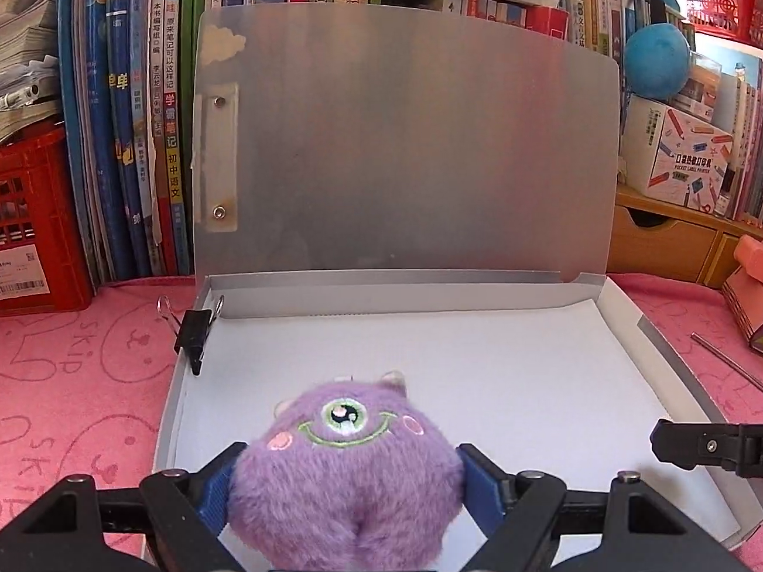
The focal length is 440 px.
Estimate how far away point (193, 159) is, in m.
0.251
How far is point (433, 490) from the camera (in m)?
0.118
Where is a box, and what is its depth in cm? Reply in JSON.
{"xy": [674, 154], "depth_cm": 30.3}
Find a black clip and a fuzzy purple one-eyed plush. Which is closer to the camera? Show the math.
Black clip: pixel (196, 323), depth ~ 22.2 cm
Fuzzy purple one-eyed plush: pixel (352, 482), depth ~ 11.7 cm
Compare the depths: 11.7 < 22.2
Closer to the camera: fuzzy purple one-eyed plush
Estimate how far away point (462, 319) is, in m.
0.292
